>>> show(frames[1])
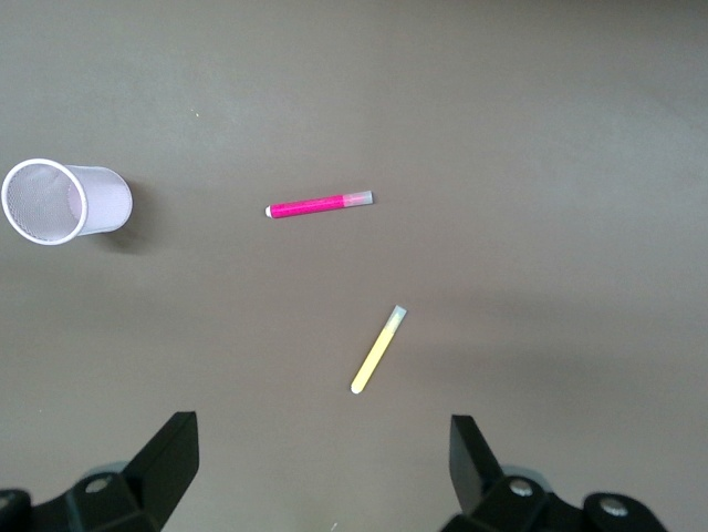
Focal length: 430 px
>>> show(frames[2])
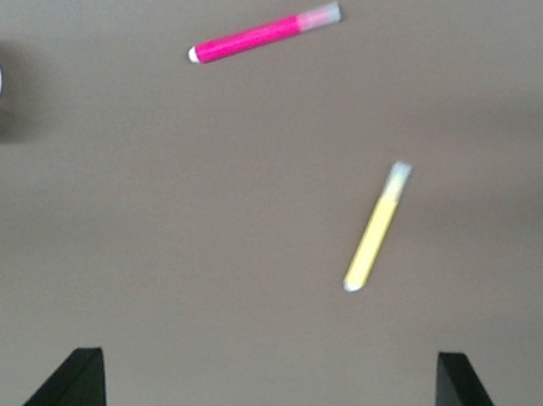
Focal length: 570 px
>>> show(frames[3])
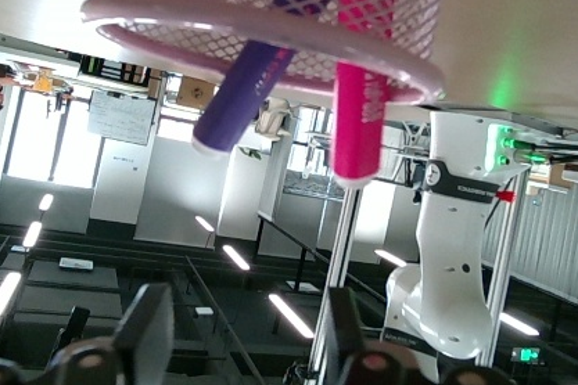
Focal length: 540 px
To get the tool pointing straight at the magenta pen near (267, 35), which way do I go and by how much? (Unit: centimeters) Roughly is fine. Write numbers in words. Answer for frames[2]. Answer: Left three centimetres, up thirteen centimetres
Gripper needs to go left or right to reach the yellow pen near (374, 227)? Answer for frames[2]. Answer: Right
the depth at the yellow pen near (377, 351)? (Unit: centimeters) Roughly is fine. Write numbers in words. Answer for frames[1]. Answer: Fifty-seven centimetres
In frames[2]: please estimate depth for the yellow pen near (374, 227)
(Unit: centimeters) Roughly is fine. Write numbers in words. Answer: Fifty-three centimetres
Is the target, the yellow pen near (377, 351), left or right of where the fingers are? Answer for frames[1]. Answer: Right
